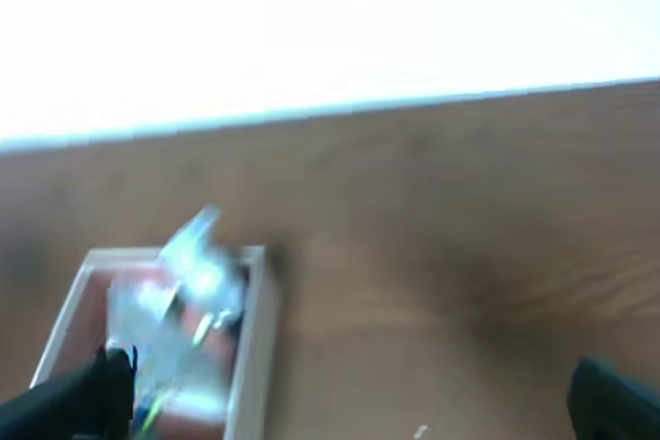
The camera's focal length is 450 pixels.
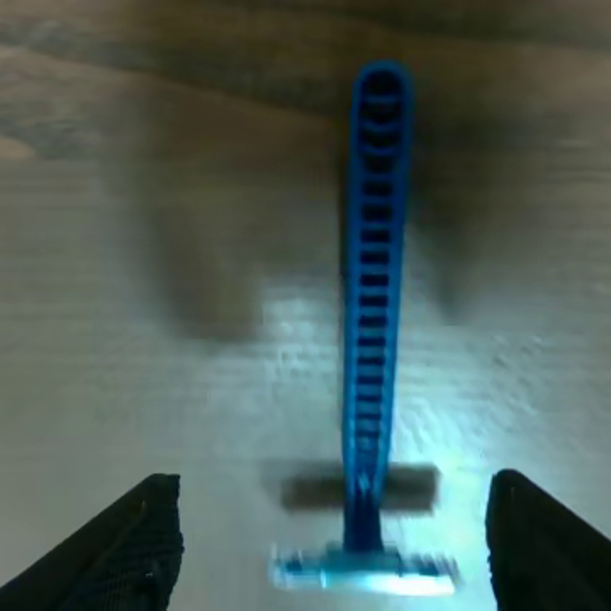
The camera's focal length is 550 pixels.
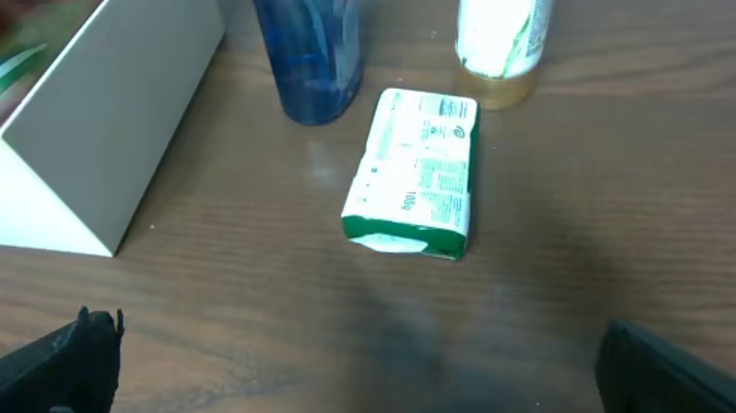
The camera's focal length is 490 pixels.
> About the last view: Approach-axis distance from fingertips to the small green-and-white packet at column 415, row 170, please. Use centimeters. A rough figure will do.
14 cm
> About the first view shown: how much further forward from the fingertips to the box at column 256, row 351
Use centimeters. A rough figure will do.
26 cm
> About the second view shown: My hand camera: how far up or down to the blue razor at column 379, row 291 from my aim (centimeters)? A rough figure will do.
Up: 3 cm
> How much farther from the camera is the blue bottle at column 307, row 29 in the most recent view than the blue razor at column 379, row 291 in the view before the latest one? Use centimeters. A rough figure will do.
13 cm
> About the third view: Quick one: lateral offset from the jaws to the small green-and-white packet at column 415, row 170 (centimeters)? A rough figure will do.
Right: 3 cm
